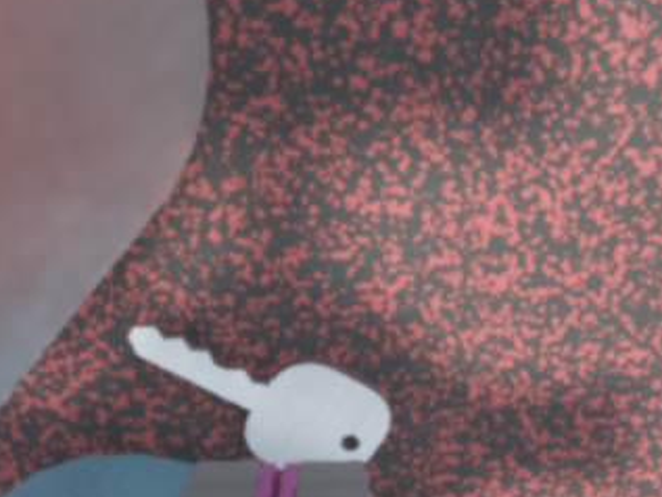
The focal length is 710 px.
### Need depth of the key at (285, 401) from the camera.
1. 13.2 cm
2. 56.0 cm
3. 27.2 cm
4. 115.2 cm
1

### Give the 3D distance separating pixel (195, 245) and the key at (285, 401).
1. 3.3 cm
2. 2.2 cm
1

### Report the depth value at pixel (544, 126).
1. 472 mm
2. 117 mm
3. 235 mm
2

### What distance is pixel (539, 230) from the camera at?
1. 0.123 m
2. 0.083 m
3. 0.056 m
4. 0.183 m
1

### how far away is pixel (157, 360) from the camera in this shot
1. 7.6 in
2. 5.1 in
2

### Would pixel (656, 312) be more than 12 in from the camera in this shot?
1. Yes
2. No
2

